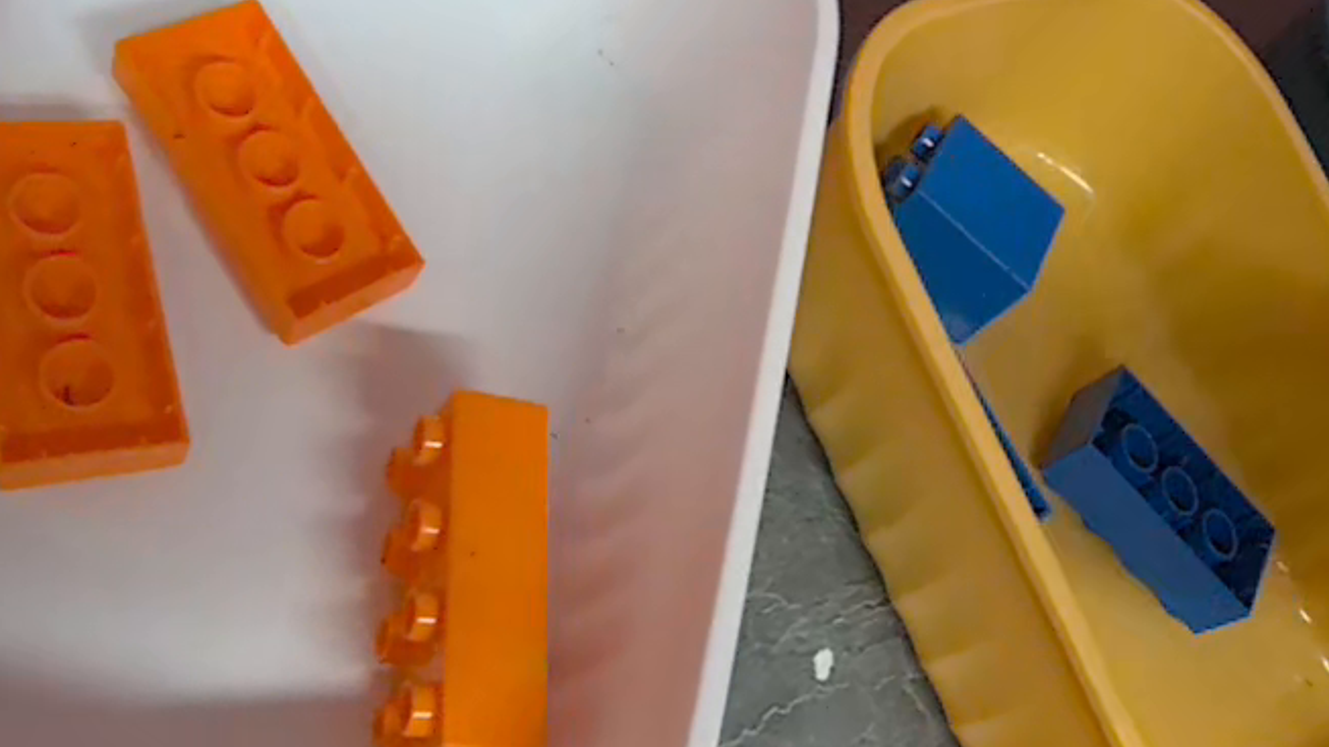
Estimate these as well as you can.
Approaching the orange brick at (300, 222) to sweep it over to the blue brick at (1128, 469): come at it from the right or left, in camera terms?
left

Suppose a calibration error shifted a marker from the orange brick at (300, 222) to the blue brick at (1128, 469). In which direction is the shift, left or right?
right

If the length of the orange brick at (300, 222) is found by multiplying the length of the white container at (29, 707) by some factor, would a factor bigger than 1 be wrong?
yes

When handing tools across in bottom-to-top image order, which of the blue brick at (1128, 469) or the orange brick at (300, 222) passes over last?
the orange brick

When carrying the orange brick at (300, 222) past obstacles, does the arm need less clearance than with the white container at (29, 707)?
yes

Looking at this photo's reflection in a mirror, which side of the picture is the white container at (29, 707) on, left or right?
right

